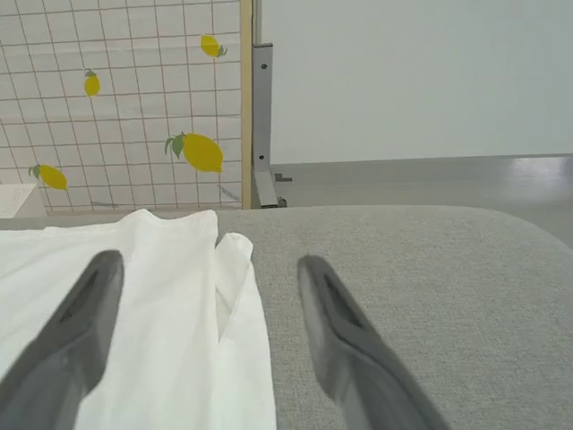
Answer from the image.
distance from the spot at pixel (427, 126) to the spot at pixel (403, 113) (millimetres)	72
estimated 3D distance, the spot at pixel (375, 196) to the spot at pixel (270, 305) (millimetres)	893
camera-to-spot at pixel (427, 126) distance (millimetres)	1128
the spot at pixel (384, 360) vs the spot at pixel (403, 113) closest	spot at pixel (384, 360)
